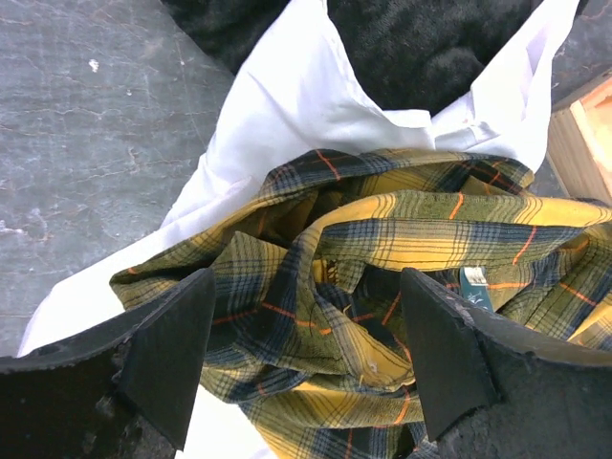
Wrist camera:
Relative to the small tag at [474, 287], the gripper is on the left.
Vertical direction in the photo, the plaid cloth at [309, 353] to the white garment at [296, 100]: up.
For the plaid cloth at [309, 353] to get to the small tag at [474, 287], it must be dragged across the image to the right.
Vertical direction of the white garment at [296, 100] from the small tag at [474, 287] in the frame: up
In the image, the white garment at [296, 100] is, relative to the small tag at [474, 287], on the left.
